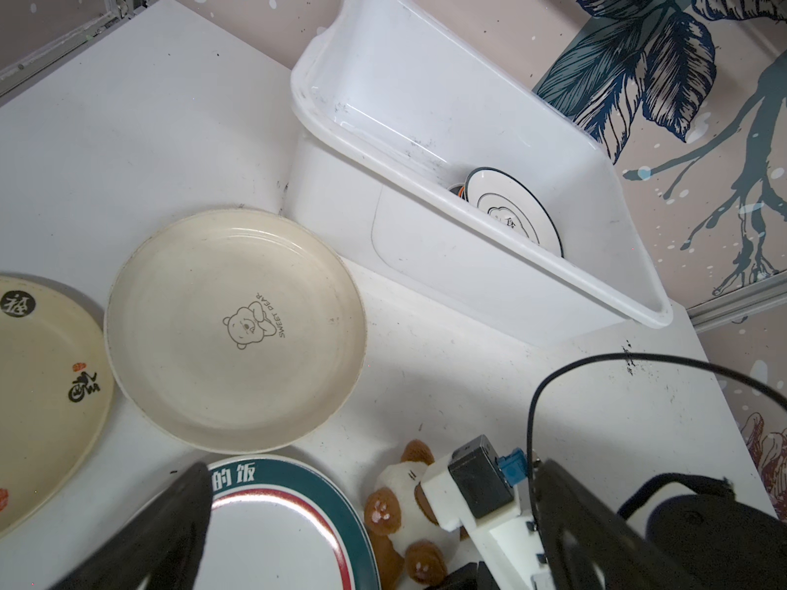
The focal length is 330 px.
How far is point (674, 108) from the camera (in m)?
0.48
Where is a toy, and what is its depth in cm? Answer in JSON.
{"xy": [415, 547], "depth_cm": 23.3}
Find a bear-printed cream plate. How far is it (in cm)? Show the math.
Pixel: (238, 330)
Edge pixels: (147, 241), (326, 419)
Size in the image = √((326 - 147)² + (419 - 241)²) = 252 px
Physical size ≈ 19.3 cm
Distance = focal length · physical size / size in the image = 330 · 19.3 / 252 = 25.3 cm
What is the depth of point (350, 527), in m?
0.24
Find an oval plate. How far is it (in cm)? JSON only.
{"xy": [8, 382], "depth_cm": 20.3}
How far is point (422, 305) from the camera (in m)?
0.39
